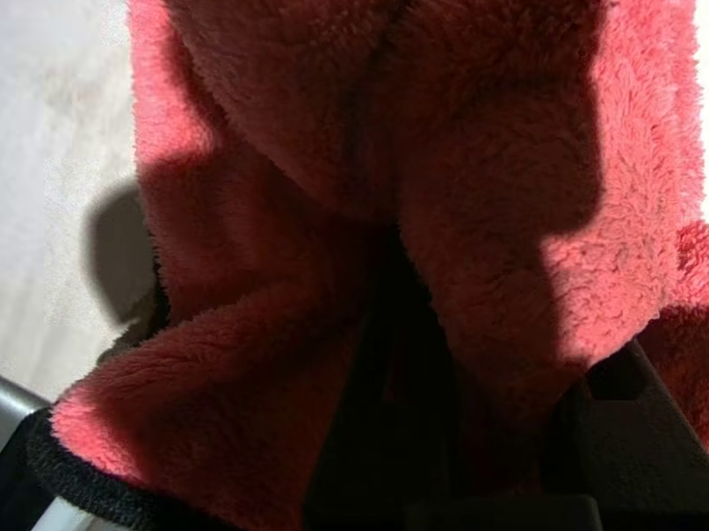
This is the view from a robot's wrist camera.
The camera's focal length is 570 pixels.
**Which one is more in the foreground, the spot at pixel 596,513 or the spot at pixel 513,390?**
The spot at pixel 596,513

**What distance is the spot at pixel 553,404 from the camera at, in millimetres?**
85 mm

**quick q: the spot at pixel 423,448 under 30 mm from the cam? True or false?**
False

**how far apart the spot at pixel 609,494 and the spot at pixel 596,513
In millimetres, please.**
8 mm

